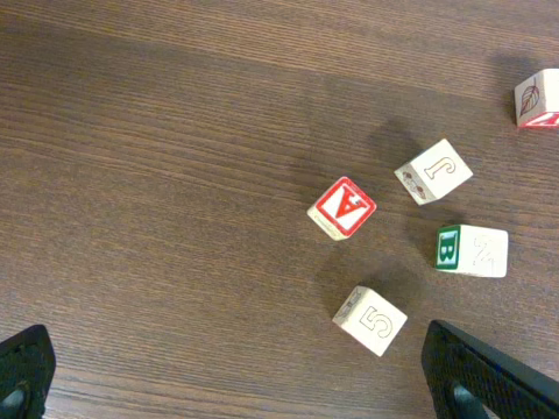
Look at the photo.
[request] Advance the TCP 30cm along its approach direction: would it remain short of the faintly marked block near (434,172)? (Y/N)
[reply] N
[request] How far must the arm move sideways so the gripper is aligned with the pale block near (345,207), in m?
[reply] Right 0.067m
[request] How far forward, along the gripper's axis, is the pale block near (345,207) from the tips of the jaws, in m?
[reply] 0.148m
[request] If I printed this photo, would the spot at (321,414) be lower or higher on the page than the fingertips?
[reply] Lower
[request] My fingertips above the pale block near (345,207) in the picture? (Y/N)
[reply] N
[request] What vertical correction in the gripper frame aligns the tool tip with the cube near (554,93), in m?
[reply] Up 0.032m
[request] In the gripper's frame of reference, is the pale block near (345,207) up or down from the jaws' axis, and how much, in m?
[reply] Down 0.033m
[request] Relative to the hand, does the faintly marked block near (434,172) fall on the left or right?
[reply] Right
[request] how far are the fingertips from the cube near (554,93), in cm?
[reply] 28.9cm
